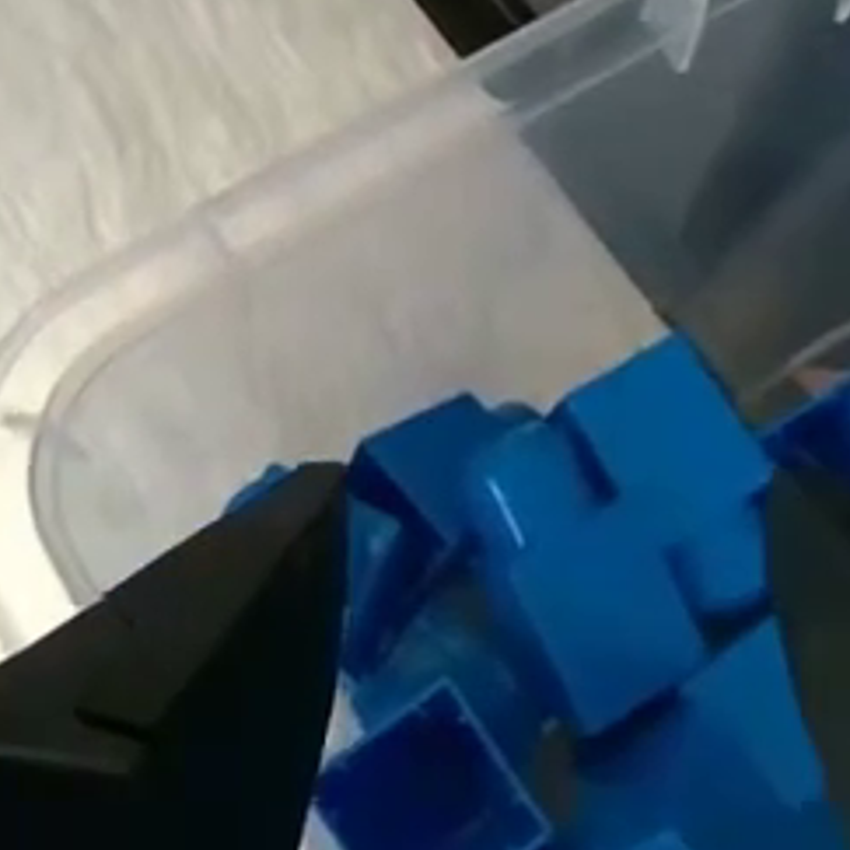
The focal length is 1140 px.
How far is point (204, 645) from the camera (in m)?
0.068
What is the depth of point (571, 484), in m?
0.234
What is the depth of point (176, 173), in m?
0.330
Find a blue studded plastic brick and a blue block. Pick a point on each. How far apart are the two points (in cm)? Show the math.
Blue studded plastic brick: at (585, 596), depth ~ 22.5 cm
Blue block: at (428, 813), depth ~ 19.4 cm
Gap across the image ~ 4.4 cm
Depth gap = 22.5 - 19.4 = 3.1 cm
Straight-line distance = sqrt(gap across the image**2 + depth gap**2) = sqrt(4.4**2 + 3.1**2) = 5.4 cm
